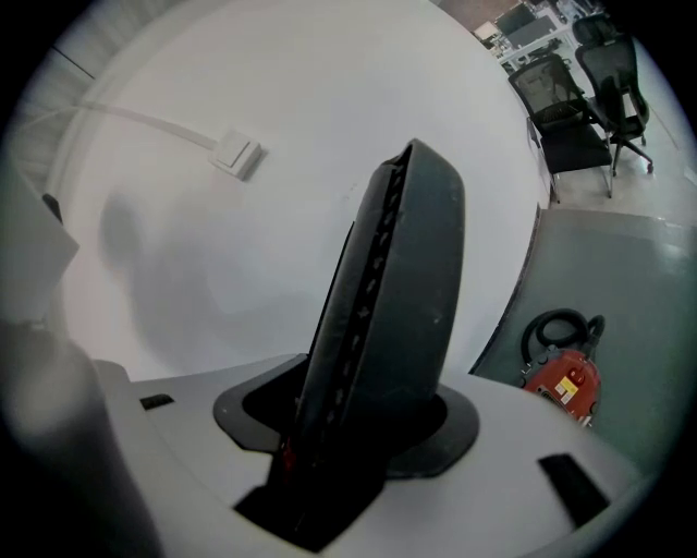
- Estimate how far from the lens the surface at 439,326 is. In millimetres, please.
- 62 mm.
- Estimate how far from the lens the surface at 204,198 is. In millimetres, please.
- 289 mm.
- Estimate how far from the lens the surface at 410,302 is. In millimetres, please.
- 61 mm.
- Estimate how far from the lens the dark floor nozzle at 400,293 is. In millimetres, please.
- 61 mm.
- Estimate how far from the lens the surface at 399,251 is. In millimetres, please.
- 63 mm.
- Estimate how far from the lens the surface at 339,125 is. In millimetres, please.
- 330 mm.
